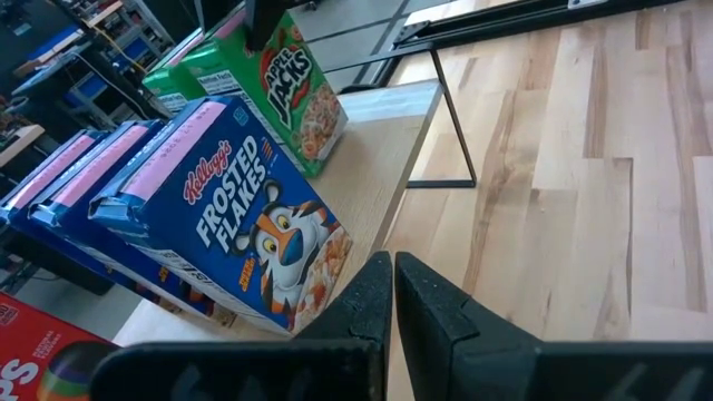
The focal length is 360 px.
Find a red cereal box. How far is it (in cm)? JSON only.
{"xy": [52, 352], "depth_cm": 15.7}
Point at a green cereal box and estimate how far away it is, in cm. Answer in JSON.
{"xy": [273, 76], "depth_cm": 25.5}
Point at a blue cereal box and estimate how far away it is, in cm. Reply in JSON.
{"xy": [212, 202], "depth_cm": 15.3}
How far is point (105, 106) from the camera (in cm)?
364.6
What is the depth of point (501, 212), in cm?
37.9
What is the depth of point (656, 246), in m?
0.294
